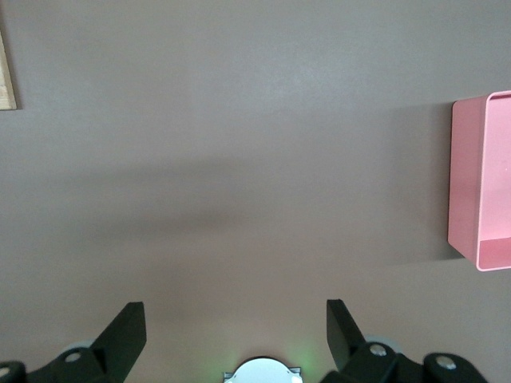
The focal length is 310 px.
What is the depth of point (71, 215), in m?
0.624
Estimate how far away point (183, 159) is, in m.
0.604
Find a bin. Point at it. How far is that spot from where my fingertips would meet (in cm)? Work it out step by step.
Where the fingertips would meet: at (237, 305), depth ≈ 16.4 cm
Bin: at (464, 175), depth ≈ 58.0 cm
Ahead = object depth − fingertip depth = 58.0 − 16.4 = 41.6 cm
Right of the fingertips ≈ 40.3 cm
Down from the fingertips ≈ -9.3 cm
Straight-line distance = √(ahead² + right² + down²) = √(41.6² + 40.3² + (-9.3)²) = 58.7 cm
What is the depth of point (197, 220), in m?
0.634
